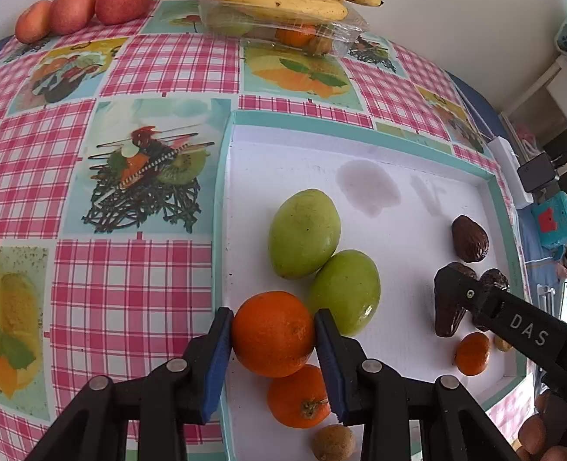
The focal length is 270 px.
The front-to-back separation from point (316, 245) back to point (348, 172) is 7 cm.
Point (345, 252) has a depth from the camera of 14 cm.
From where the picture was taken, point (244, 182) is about 17 cm away.
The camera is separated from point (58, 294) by 11 cm.
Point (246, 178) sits 17 cm from the camera.
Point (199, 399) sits 6 cm from the camera.
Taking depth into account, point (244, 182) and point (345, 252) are 8 cm apart.
